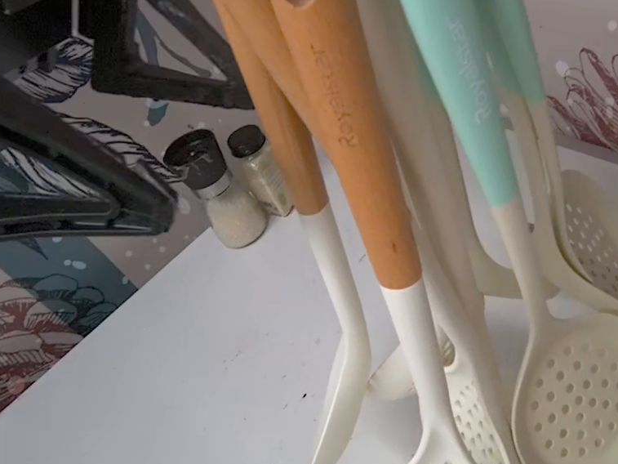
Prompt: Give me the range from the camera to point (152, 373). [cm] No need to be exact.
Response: around 66 centimeters

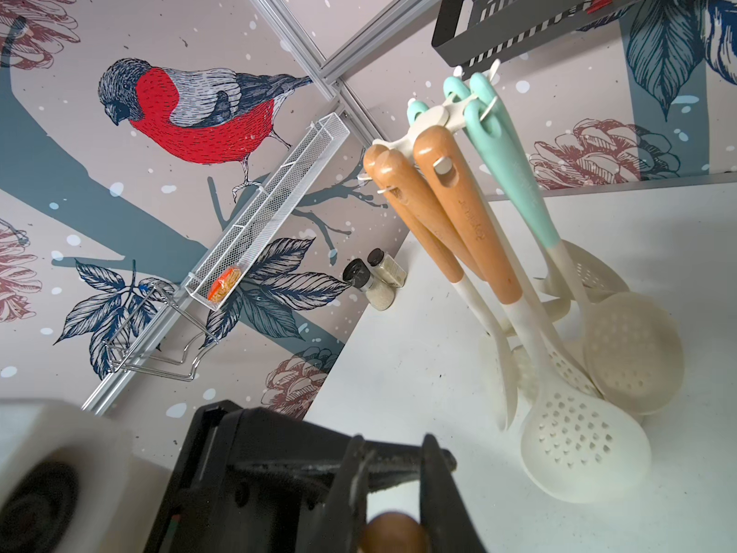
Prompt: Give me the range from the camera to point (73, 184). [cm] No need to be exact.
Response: around 55 centimeters

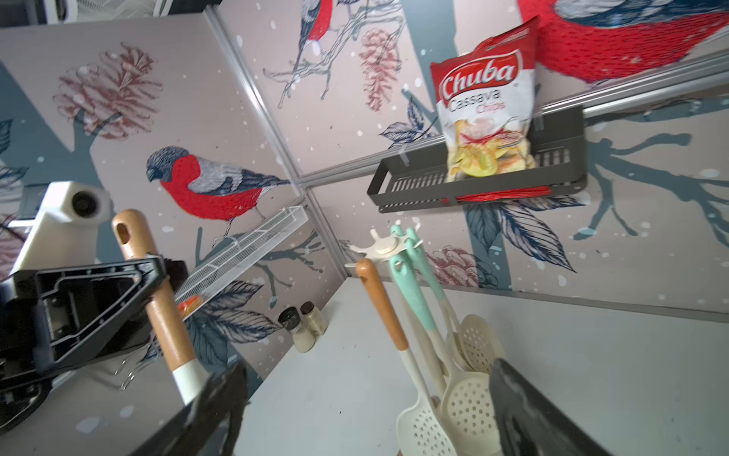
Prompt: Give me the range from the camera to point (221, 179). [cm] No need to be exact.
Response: around 77 centimeters

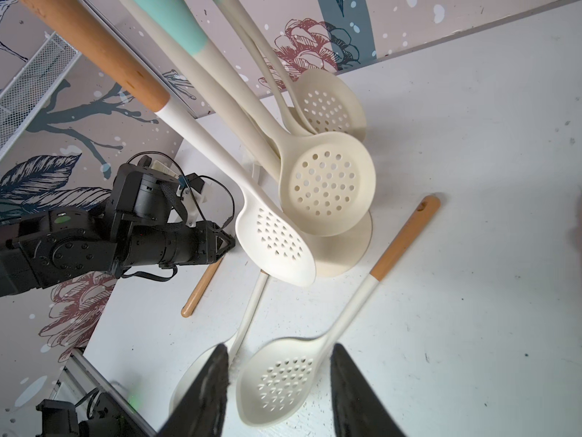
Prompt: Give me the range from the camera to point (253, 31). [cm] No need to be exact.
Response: around 19 centimeters

